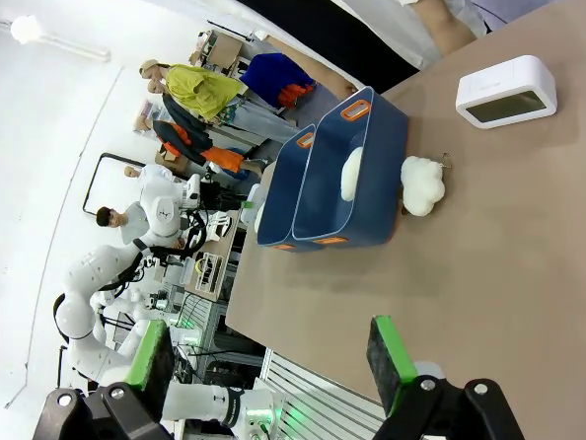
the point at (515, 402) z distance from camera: 28.9 centimeters
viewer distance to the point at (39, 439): 6.2 centimeters
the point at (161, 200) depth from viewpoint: 98.2 centimeters
